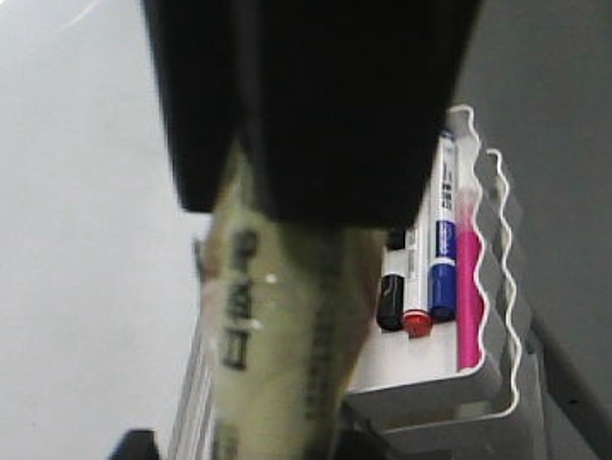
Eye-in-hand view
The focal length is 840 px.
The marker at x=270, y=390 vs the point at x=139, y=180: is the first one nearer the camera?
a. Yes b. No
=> a
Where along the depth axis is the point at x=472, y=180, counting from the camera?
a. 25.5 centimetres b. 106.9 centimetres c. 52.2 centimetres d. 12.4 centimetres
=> c
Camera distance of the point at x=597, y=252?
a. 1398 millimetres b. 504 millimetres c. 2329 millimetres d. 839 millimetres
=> a
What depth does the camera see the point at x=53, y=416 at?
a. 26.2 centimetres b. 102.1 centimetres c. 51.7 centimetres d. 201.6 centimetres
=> a
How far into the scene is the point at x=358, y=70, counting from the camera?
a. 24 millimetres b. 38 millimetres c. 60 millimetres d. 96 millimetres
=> d
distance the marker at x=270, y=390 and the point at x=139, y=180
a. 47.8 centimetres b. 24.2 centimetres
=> b
